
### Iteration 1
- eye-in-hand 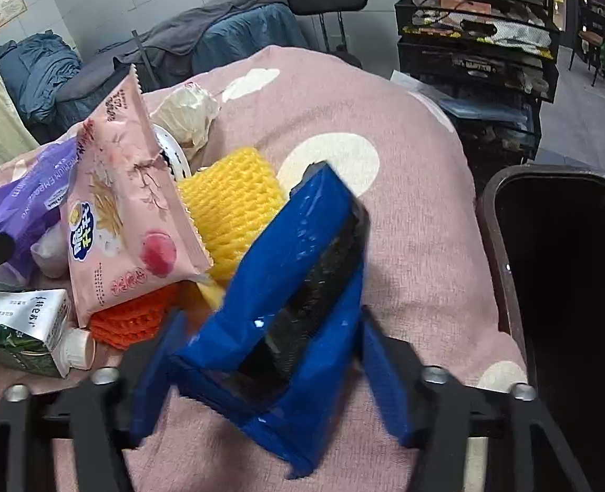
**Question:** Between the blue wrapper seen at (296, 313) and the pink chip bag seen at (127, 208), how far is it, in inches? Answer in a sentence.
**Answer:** Going straight from the pink chip bag seen at (127, 208) to the blue wrapper seen at (296, 313) covers 3.4 inches.


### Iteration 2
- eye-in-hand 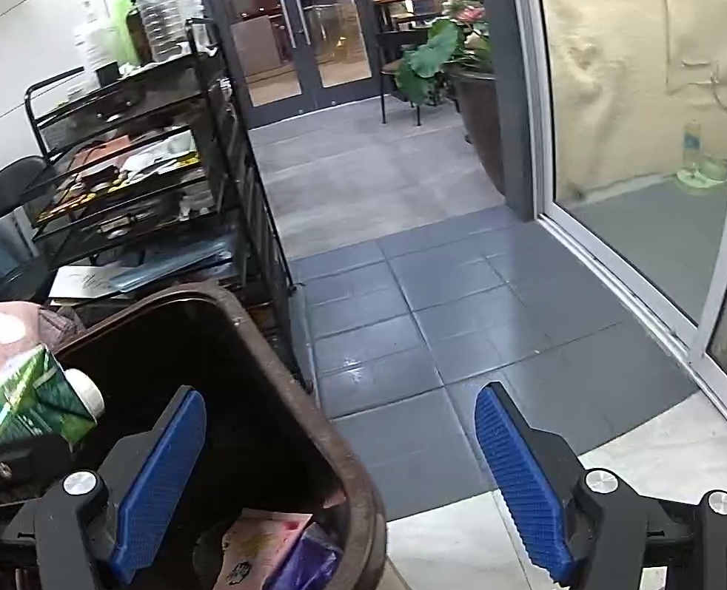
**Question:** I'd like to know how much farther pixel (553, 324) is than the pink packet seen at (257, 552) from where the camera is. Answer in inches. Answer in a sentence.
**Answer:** Subtracting the depth of the pink packet seen at (257, 552) from that of pixel (553, 324) gives 27.8 inches.


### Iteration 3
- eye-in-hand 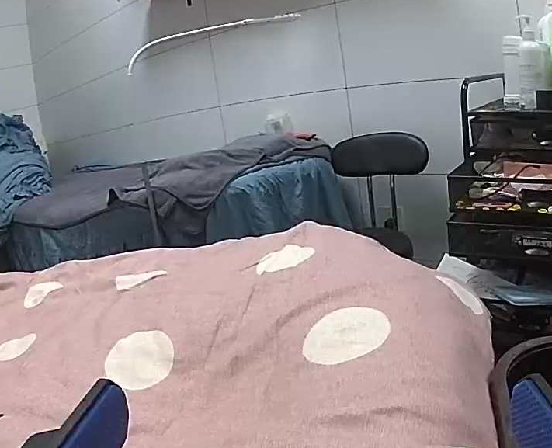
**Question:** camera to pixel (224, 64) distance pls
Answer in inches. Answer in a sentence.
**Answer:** The picture puts pixel (224, 64) at a depth of 71.7 inches.

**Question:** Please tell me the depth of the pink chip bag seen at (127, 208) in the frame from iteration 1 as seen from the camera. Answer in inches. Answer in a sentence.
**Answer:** By my estimate, the pink chip bag seen at (127, 208) in the frame from iteration 1 is 4.9 inches from the camera.

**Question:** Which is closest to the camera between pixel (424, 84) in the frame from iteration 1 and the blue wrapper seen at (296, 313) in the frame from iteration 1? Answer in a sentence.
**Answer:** Between the blue wrapper seen at (296, 313) in the frame from iteration 1 and pixel (424, 84) in the frame from iteration 1, the nearer to the camera turns out to be the blue wrapper seen at (296, 313) in the frame from iteration 1.

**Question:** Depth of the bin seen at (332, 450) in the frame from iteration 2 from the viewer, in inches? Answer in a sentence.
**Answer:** In camera coordinates, the bin seen at (332, 450) in the frame from iteration 2 has a depth of 8.2 inches.

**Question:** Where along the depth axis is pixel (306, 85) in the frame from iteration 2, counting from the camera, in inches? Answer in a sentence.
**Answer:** The z-distance from the camera to pixel (306, 85) in the frame from iteration 2 is 155.7 inches.

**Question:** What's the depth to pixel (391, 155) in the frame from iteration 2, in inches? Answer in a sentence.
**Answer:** The distance between the lens and pixel (391, 155) in the frame from iteration 2 is 104.4 inches.

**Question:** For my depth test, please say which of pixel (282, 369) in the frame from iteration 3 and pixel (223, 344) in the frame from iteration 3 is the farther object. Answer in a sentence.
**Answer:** Of pixel (282, 369) in the frame from iteration 3 and pixel (223, 344) in the frame from iteration 3, the camera is farther from pixel (223, 344) in the frame from iteration 3.

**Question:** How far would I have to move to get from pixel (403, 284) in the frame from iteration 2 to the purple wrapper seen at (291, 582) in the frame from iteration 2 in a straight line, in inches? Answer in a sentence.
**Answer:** The distance from pixel (403, 284) in the frame from iteration 2 to the purple wrapper seen at (291, 582) in the frame from iteration 2 is 44.4 inches.

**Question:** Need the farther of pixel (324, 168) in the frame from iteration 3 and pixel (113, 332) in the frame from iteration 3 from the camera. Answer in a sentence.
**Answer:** Of pixel (324, 168) in the frame from iteration 3 and pixel (113, 332) in the frame from iteration 3, the more distant from the viewpoint is pixel (324, 168) in the frame from iteration 3.

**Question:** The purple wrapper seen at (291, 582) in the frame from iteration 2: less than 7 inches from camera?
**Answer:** no

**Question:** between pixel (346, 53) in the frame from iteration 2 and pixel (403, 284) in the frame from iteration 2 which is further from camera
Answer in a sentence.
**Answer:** Of pixel (346, 53) in the frame from iteration 2 and pixel (403, 284) in the frame from iteration 2, the one sitting further away is pixel (346, 53) in the frame from iteration 2.

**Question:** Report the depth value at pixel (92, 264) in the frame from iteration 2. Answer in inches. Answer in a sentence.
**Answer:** From the lens, pixel (92, 264) in the frame from iteration 2 is about 30.3 inches away.

